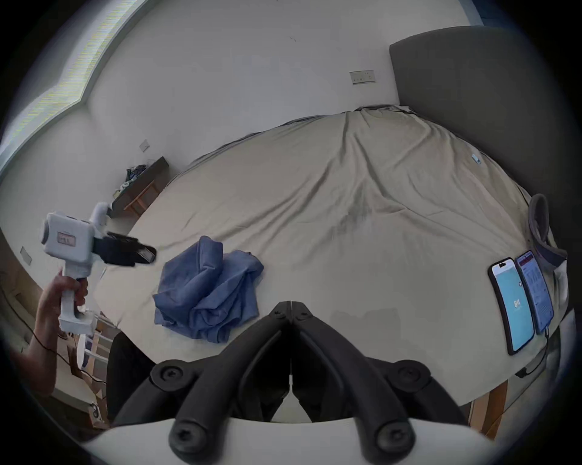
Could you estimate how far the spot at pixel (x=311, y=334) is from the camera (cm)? 7.1 cm.
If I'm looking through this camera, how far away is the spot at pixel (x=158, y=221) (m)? 0.705 m.
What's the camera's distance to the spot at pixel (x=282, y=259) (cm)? 31.2 cm.
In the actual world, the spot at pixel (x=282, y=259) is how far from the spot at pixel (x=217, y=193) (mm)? 467 mm.
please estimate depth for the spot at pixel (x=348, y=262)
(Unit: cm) 26.7 cm.
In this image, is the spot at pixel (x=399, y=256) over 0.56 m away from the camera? No.
